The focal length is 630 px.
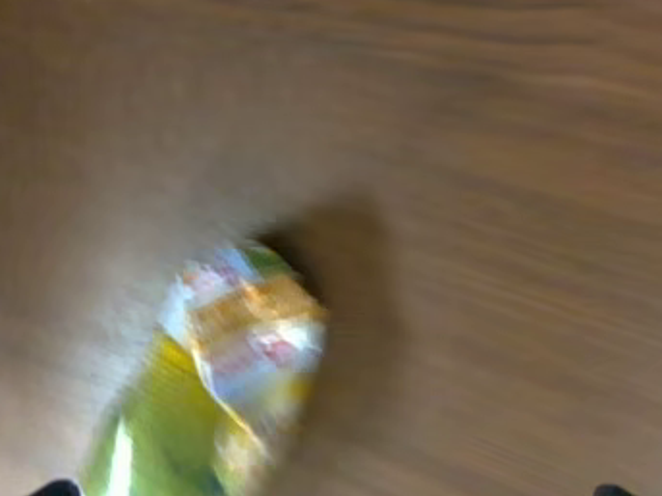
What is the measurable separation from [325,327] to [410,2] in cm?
10.1

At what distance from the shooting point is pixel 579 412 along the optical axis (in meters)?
0.17

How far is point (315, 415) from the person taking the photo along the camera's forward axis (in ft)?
0.71

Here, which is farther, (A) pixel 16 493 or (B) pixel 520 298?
(A) pixel 16 493

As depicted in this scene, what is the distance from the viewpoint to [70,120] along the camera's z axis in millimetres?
242

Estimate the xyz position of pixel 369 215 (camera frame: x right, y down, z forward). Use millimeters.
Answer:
(12, -10, 191)

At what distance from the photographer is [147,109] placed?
223 mm

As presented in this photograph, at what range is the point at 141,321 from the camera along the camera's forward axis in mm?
247

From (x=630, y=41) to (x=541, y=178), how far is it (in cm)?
3.8

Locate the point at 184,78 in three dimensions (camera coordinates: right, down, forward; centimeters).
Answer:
(-4.9, -5.6, 21.3)

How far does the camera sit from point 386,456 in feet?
0.68

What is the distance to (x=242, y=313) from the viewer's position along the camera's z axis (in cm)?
19.0

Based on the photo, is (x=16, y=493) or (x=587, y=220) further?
(x=16, y=493)

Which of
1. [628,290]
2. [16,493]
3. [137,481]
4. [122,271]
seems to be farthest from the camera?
[16,493]

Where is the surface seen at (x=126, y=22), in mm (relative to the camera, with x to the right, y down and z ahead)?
(-70, -77, 219)

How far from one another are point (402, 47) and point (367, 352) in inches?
3.67

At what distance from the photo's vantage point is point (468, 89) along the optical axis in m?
0.17

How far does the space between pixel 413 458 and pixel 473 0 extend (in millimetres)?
138

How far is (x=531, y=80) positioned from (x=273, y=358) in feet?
0.35

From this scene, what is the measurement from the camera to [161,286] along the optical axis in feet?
0.78

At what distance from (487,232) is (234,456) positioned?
9.9 centimetres

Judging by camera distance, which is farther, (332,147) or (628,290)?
(332,147)

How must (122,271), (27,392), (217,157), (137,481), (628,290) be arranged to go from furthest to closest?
1. (27,392)
2. (122,271)
3. (217,157)
4. (137,481)
5. (628,290)
